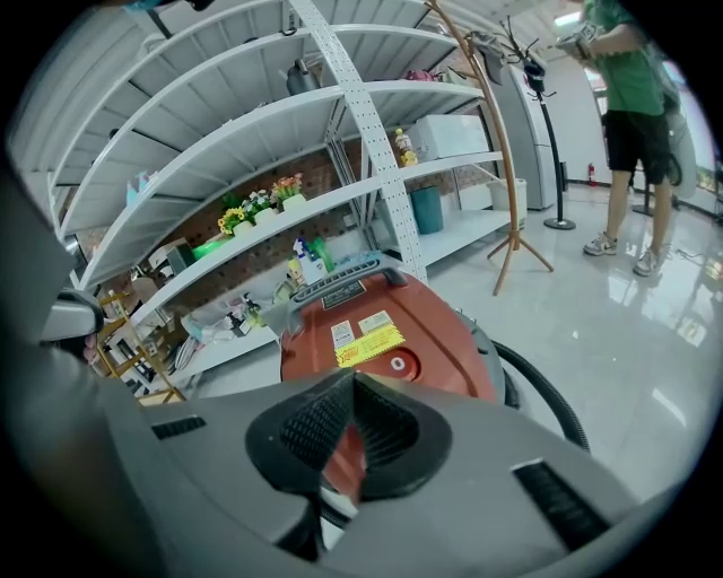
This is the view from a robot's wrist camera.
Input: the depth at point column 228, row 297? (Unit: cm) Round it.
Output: 121
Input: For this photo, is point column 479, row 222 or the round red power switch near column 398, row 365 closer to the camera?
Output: round red power switch near column 398, row 365
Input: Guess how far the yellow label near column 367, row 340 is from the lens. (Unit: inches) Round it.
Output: 6
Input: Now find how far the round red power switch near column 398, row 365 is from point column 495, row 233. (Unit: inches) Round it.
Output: 62
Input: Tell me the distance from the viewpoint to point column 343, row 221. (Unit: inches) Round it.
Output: 50
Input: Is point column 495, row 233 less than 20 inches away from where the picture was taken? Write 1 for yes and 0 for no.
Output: 0
